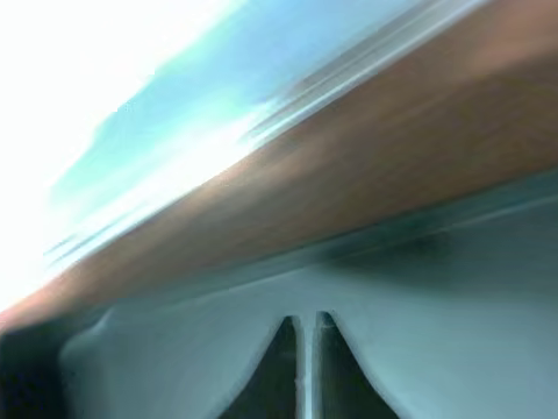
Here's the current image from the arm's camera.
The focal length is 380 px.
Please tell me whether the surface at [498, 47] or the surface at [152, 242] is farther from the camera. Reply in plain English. The surface at [152, 242] is further away.
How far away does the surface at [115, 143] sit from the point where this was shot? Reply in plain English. The camera is 16.3cm from the surface at [115, 143].
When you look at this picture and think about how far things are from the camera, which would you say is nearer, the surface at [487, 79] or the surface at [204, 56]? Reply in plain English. It's the surface at [487, 79].
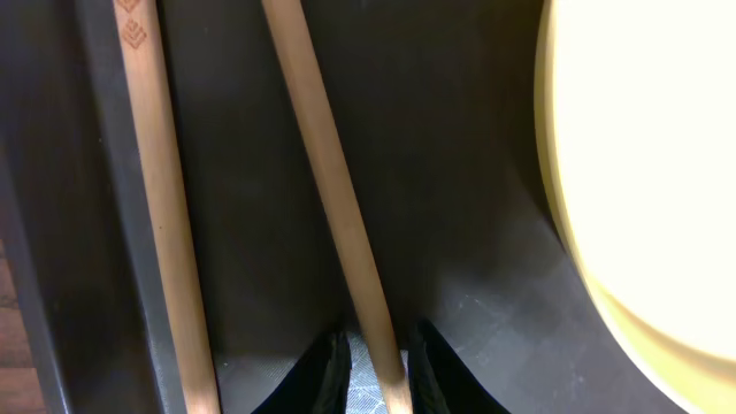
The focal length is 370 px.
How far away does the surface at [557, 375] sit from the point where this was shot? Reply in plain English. The camera is 10.1cm from the surface at [557, 375].
